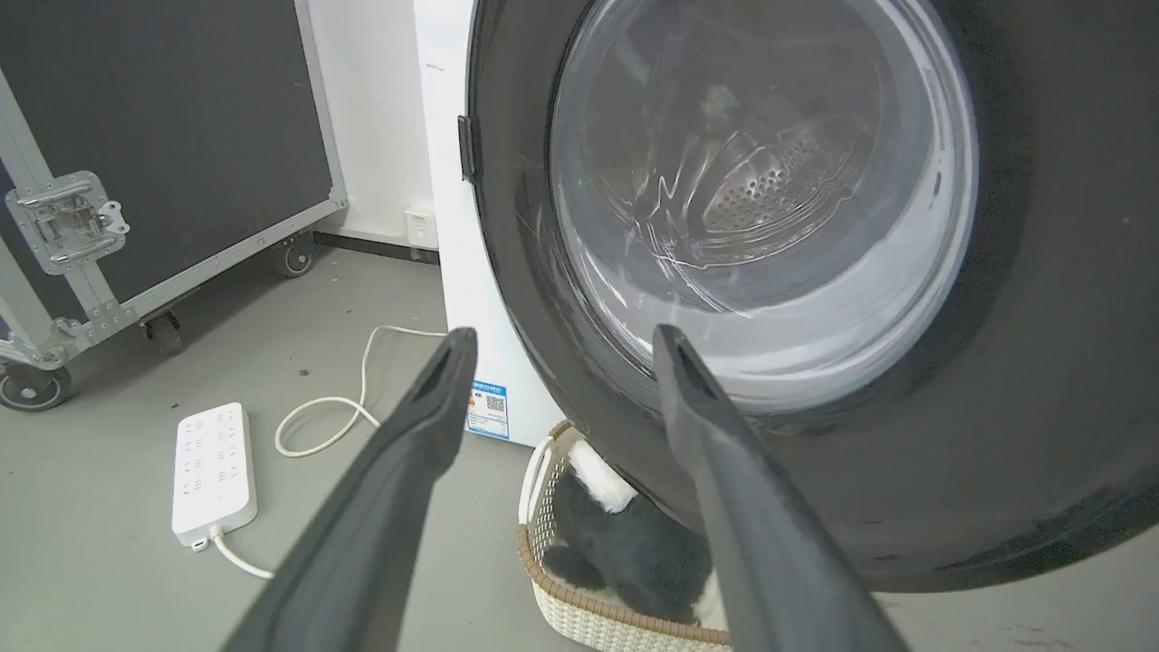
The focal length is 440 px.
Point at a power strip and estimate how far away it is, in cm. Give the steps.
Pixel: (215, 499)
Edge pixels: (174, 480), (252, 473)
Span in the image = √((252 - 174)² + (480 - 473)²) = 78 px
True span ≈ 10.9 cm
Depth = focal length · true span / span in the image = 440 · 10.9 / 78 = 61.5 cm
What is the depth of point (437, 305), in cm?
104.9
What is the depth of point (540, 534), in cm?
51.4
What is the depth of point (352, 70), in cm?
100.5
